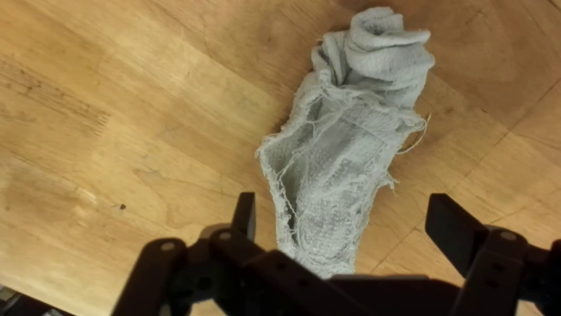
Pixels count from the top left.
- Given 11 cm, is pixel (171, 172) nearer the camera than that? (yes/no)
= no
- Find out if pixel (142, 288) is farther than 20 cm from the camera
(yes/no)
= no
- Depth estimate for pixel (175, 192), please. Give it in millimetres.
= 272
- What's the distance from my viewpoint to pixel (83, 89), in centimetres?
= 23.9
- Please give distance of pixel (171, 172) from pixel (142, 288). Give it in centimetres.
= 18.6
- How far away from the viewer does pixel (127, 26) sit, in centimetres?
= 22.1
